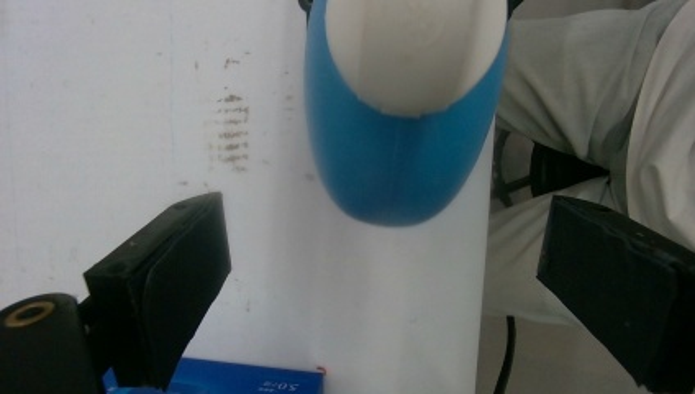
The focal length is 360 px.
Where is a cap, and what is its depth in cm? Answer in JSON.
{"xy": [410, 50], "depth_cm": 5.8}
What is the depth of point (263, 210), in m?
0.339
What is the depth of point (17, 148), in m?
0.363
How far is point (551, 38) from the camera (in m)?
0.412
